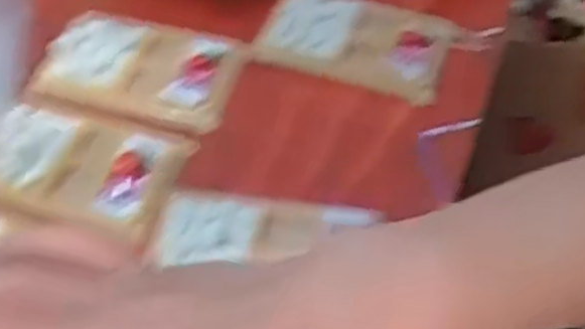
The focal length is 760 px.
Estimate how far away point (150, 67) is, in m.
0.54
